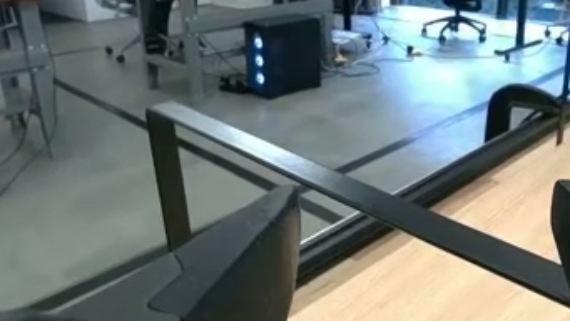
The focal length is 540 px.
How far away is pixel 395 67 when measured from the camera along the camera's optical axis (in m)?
3.841

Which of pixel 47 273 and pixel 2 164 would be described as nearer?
pixel 47 273

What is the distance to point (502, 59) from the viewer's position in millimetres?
3875

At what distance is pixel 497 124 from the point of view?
2.253 feet

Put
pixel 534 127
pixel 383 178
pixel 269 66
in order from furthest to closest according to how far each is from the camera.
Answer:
pixel 269 66 → pixel 383 178 → pixel 534 127

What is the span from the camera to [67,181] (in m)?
2.645

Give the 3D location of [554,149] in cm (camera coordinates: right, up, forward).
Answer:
(29.6, 1.0, 55.9)

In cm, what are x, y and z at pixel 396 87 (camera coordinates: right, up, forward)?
(73.0, 47.1, 343.5)

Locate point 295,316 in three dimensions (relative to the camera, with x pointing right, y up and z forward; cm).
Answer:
(0.7, -8.4, 30.5)

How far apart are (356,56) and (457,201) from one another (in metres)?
3.742

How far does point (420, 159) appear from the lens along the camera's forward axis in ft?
7.964

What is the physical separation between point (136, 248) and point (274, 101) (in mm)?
1525

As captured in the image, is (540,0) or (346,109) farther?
(540,0)

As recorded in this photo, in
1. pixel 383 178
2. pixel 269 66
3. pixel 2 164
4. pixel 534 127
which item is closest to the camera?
pixel 534 127

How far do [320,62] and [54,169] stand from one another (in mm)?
1643

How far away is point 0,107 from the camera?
3.064 m

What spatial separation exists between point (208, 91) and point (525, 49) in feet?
8.143

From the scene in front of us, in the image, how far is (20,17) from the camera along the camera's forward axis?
8.255 ft

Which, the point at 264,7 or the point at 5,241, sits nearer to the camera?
the point at 5,241

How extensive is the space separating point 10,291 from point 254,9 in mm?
2158

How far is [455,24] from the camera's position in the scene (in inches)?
170.65

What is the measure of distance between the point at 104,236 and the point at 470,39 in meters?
3.445

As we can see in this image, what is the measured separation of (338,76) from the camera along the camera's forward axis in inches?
148.22
